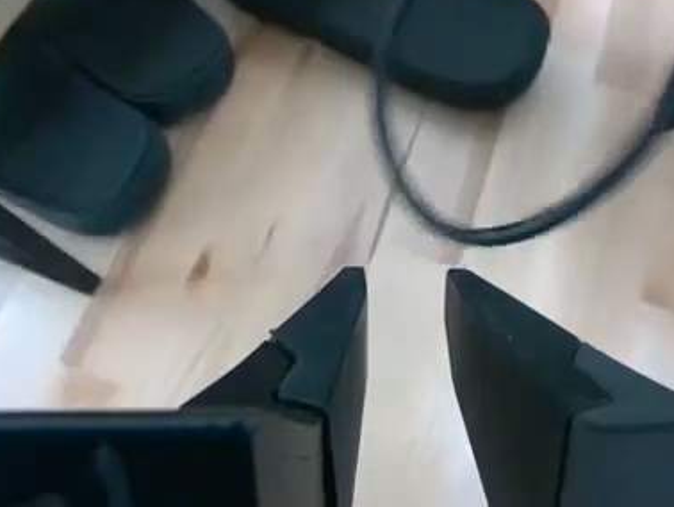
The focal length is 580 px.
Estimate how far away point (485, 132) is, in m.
0.328
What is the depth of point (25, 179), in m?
0.303
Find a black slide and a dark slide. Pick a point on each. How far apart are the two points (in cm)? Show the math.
Black slide: pixel (113, 15), depth ~ 34.4 cm
Dark slide: pixel (34, 131), depth ~ 31.3 cm
Gap across the image ~ 7.9 cm
Depth gap = 34.4 - 31.3 = 3.1 cm
Total distance = sqrt(gap across the image**2 + depth gap**2) = sqrt(7.9**2 + 3.1**2) = 8.5 cm
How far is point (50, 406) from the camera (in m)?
0.280
